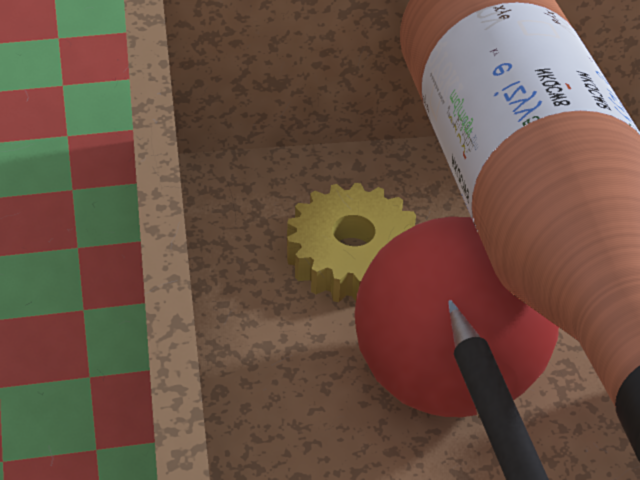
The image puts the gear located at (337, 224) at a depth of 58.7 centimetres.
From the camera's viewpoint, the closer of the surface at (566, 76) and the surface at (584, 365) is the surface at (566, 76).
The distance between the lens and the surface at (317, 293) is 57.6 centimetres.
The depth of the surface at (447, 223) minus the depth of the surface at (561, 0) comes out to -8.1 centimetres.
